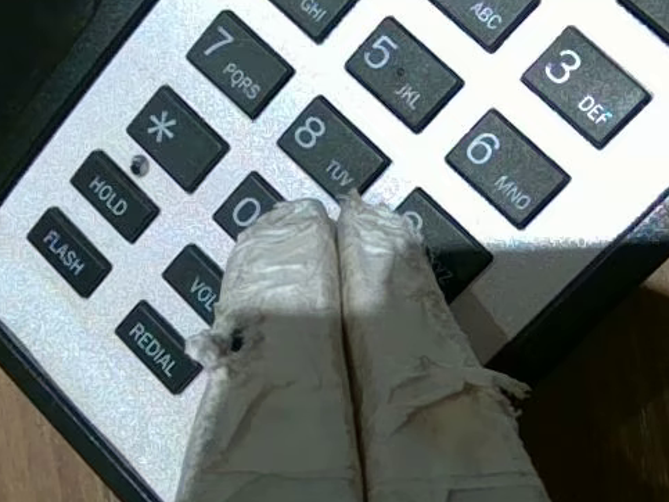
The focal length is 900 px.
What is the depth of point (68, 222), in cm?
14.9
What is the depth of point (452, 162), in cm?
13.1
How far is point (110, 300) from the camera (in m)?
0.148
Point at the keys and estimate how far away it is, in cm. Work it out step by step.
Pixel: (405, 74)
Edge pixels: (365, 40), (440, 108)
Span in the image = √((440 - 365)² + (108 - 40)²) = 101 px
True span ≈ 1.5 cm
Distance from the camera = focal length · true span / span in the image = 900 · 1.5 / 101 = 13.4 cm
